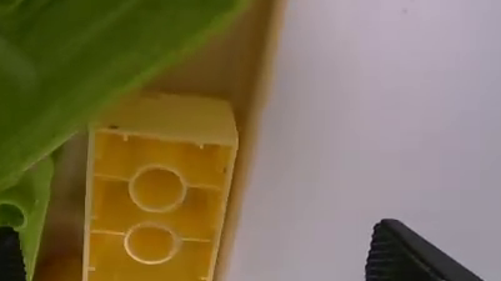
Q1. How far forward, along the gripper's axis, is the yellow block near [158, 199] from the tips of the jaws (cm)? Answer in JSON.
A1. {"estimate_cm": 2.2}

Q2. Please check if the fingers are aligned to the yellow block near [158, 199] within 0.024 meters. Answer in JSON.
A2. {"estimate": true}

